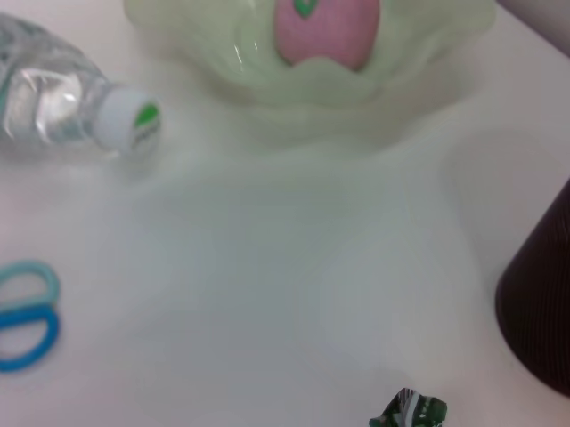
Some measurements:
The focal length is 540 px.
> Is the point at [163, 55] nearer to the point the photo was taken from than the point at [168, 251]?
no
> Looking at this photo, is the point at [492, 301] farther from the camera than the point at [254, 166]?
no
> Now find how far the point at [468, 376] is from the point at [254, 166]. Tell me briefly.
Measured point to point, the point at [254, 166] and the point at [468, 376] are 5.9 in apart.
> distance from camera to the point at [140, 357]? Tell me briefly.
The distance between the lens and the point at [140, 357] is 9.2 in.
> is the point at [468, 376] closer than 20 in to the camera
yes
> Between the point at [168, 251] and the point at [23, 75], how far is it? Tell me briefly.
The distance separating the point at [23, 75] and the point at [168, 251] is roughly 4.3 in.
> Does the point at [23, 75] lie beyond 7 in of the camera?
yes
